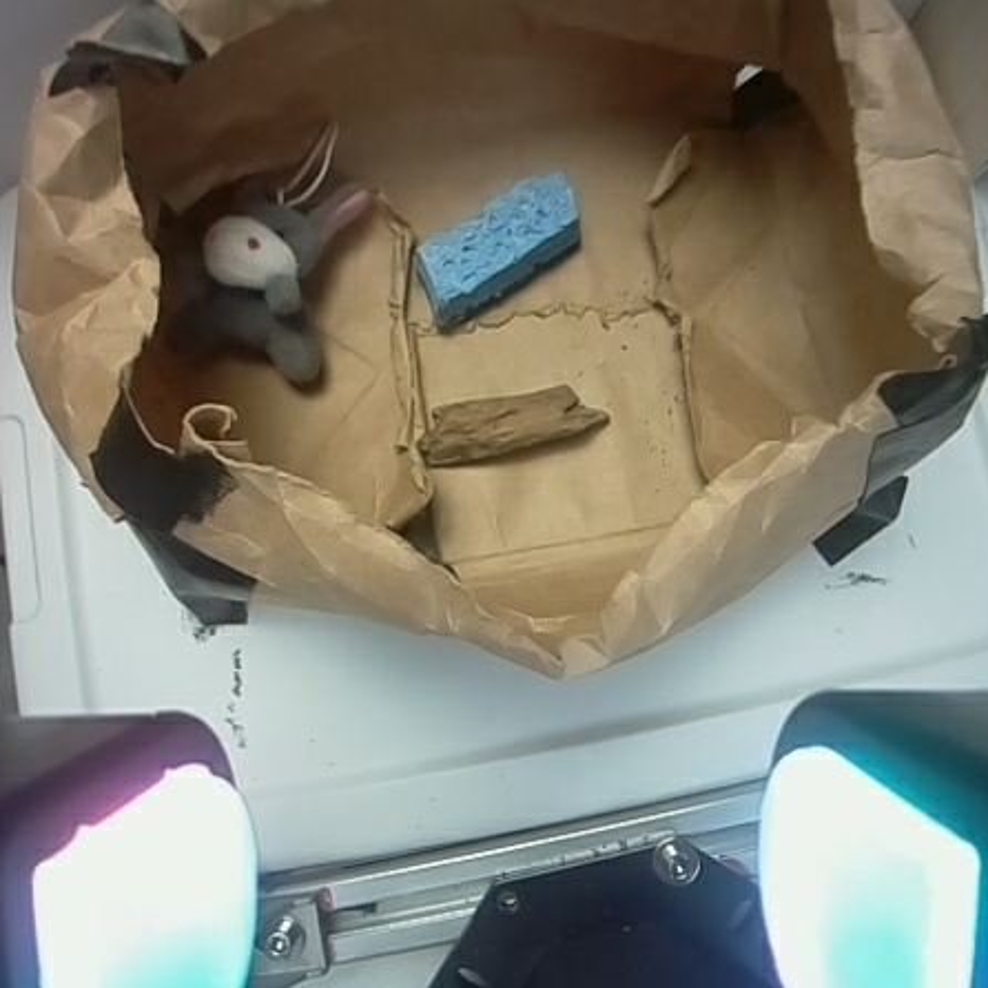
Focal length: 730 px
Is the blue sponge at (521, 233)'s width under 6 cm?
yep
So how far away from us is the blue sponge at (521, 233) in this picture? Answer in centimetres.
27.8 cm
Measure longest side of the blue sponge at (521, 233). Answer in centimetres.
6.6 cm
